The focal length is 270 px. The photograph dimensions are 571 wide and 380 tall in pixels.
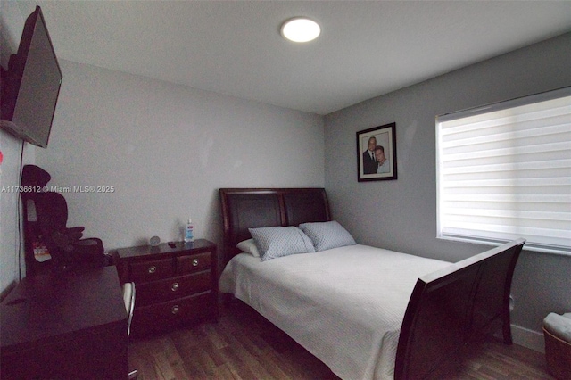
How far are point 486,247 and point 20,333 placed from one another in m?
3.06

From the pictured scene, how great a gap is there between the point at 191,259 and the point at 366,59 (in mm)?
2358

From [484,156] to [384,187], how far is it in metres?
1.02

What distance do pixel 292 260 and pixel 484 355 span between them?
167 centimetres

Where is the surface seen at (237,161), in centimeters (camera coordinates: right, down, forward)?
(-57, -34, 320)

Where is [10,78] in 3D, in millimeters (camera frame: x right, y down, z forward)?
(-1155, -470, 1121)

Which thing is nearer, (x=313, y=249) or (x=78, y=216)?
(x=78, y=216)

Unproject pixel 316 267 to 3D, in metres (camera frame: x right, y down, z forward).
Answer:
(0.27, 0.67, 2.32)

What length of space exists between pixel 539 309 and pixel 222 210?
292 centimetres

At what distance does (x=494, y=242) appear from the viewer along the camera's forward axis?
236cm

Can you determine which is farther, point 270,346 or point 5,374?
point 270,346

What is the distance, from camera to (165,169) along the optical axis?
2729 millimetres

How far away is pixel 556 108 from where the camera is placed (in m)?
2.05

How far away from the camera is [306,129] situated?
383cm

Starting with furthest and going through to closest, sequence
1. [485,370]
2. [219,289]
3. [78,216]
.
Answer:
[219,289] > [78,216] > [485,370]

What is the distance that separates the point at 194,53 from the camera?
217 centimetres

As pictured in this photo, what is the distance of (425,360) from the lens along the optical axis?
4.67 ft

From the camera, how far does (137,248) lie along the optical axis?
2.48m

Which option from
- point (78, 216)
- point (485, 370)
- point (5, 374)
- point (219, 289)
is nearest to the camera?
point (5, 374)

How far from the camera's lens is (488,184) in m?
2.41

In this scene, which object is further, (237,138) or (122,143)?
(237,138)

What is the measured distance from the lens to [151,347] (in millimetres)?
2199

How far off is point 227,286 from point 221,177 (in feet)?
3.97
